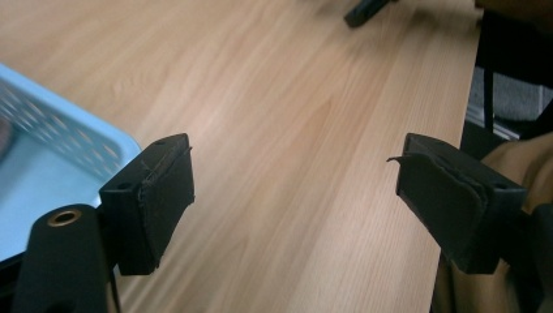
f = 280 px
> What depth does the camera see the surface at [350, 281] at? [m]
0.18
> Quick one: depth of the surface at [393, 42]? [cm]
31
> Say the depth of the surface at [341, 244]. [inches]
7
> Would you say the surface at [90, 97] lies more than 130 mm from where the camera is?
Yep.
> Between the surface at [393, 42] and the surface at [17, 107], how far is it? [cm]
33
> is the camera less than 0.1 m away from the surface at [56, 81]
Nope.
